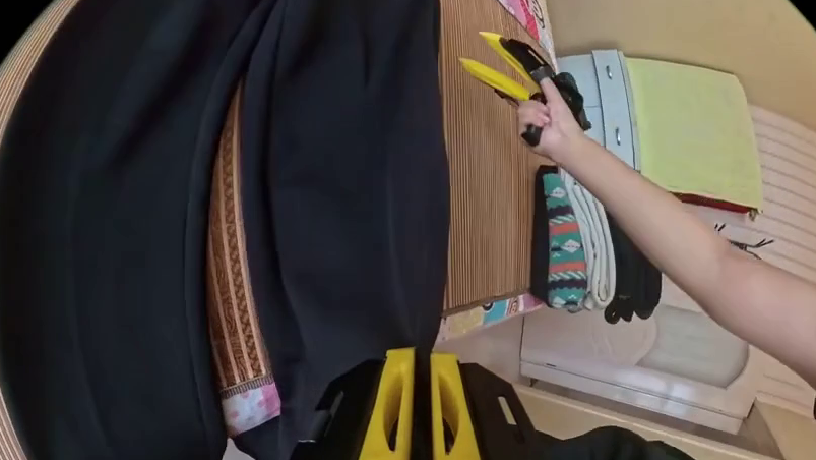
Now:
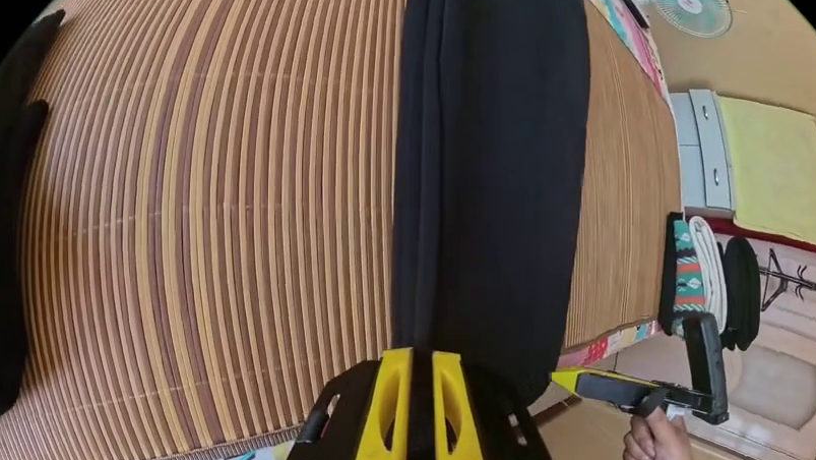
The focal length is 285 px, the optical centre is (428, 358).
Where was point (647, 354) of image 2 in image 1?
[554, 327]
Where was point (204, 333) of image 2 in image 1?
out of view
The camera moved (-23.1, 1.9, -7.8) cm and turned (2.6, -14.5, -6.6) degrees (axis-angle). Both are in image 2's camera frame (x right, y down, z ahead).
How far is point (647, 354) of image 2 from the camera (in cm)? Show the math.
In image 1: (554, 327)
Lens distortion: too large to triangulate
Estimated depth ≈ 180.2 cm
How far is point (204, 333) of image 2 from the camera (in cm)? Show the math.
In image 1: out of view, so can't triangulate
Estimated depth ≈ 12.4 cm
